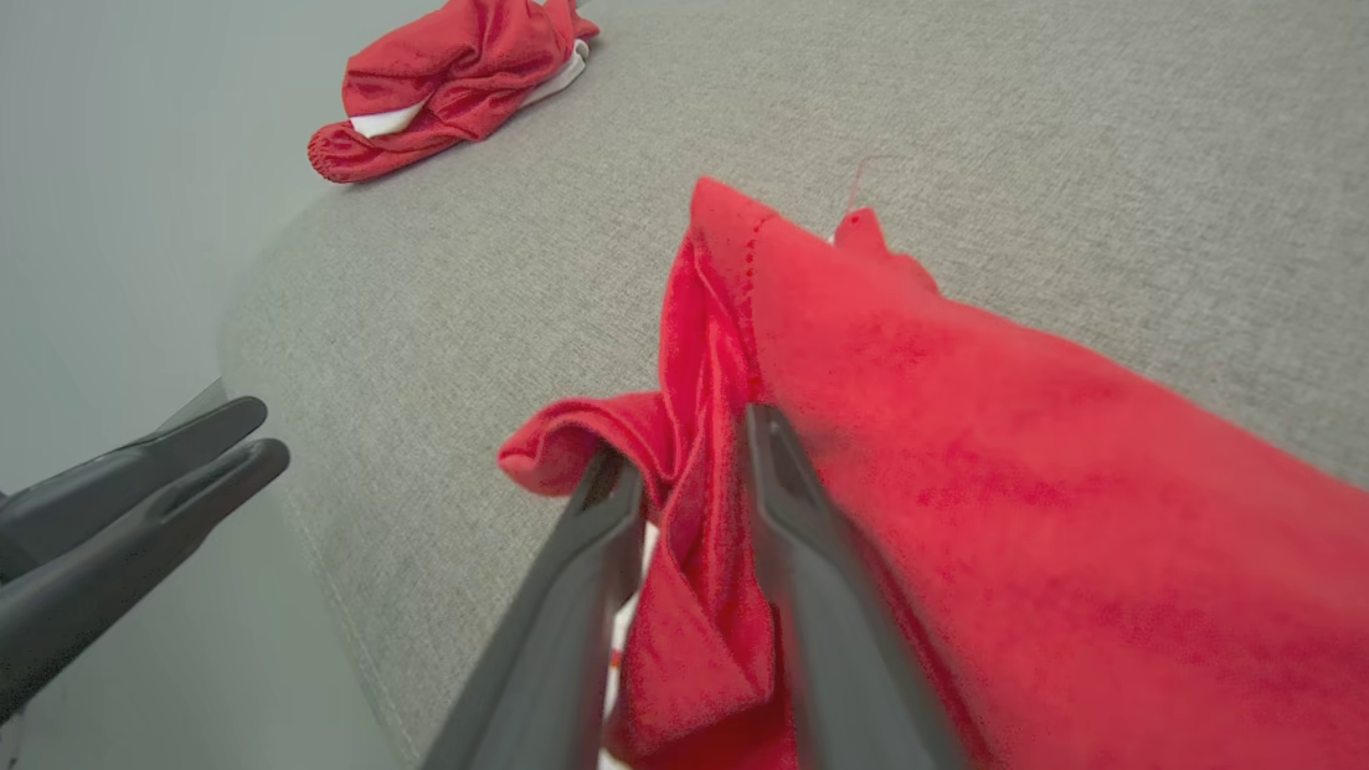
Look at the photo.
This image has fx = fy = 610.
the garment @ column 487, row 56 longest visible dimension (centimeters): 19.2
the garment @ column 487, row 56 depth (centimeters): 33.1
